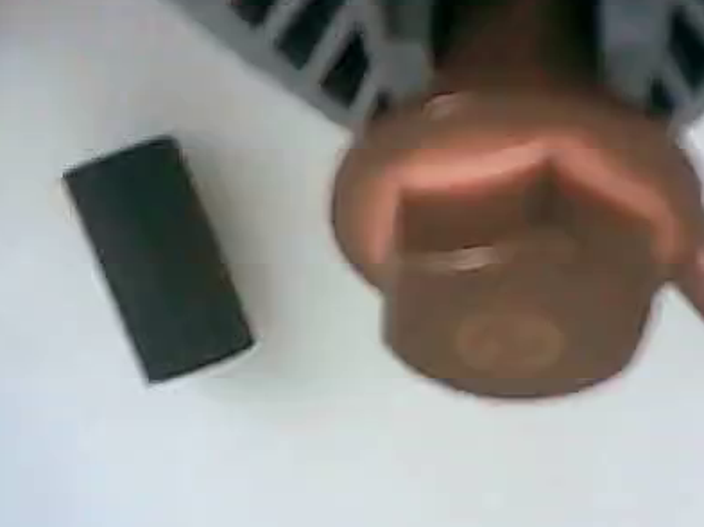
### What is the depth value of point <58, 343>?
Seen from the camera, point <58, 343> lies at a depth of 8.7 inches.

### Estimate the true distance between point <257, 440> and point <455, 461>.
Measured in 3D, the distance from point <257, 440> to point <455, 461> is 2.5 inches.

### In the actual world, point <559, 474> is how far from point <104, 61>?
The 3D distance between point <559, 474> and point <104, 61> comes to 7.5 inches.

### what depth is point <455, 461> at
From where the picture was taken, point <455, 461> is about 10.0 inches away.

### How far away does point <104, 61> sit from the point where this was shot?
Point <104, 61> lies at roughly 9.6 inches from the camera.

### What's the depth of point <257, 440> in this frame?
Relative to the camera, point <257, 440> sits at a depth of 9.2 inches.

